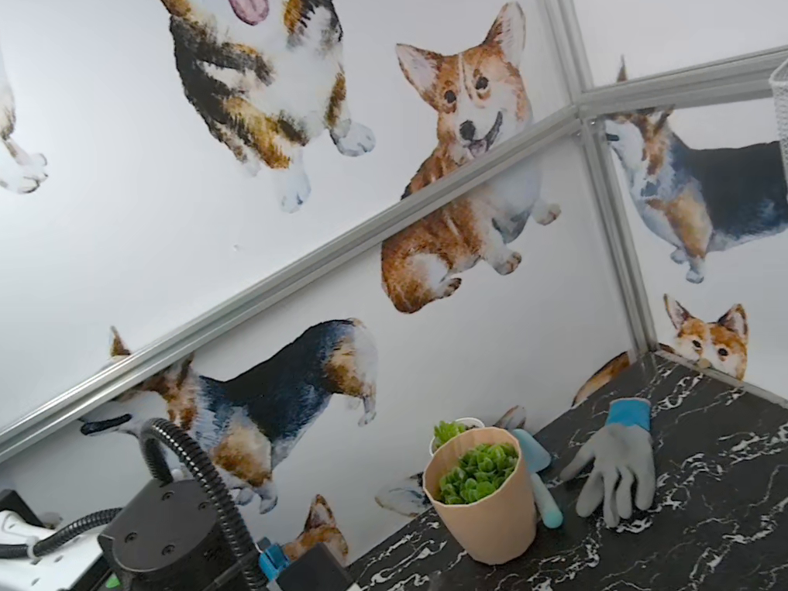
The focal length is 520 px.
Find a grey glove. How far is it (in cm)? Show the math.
Position in the image: (624, 479)
Edge pixels: (588, 440), (654, 487)
Apparent span = sqrt((654 - 588)^2 + (487 - 440)^2) = 81 px
True span: about 11.0 cm
Depth = focal length * true span / apparent span = 520 * 11.0 / 81 = 70.6 cm
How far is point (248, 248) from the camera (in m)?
0.687
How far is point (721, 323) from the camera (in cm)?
79.7
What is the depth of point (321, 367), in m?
0.766
